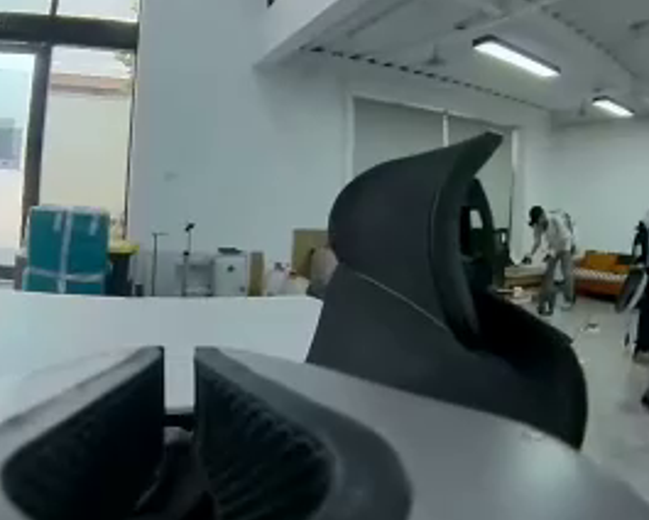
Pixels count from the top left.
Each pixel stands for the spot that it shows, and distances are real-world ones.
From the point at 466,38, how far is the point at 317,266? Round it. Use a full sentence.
Going straight from the point at 466,38 to the point at 317,266 covers 2.5 metres.
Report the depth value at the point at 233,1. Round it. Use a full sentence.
In this image, the depth of the point at 233,1 is roughly 3.0 metres.
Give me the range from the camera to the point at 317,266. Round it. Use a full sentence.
Looking through the camera, the point at 317,266 is about 3.8 metres away.
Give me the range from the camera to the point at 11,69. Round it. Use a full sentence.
The point at 11,69 sits 2.2 metres from the camera.
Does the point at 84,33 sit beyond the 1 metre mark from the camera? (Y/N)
Y
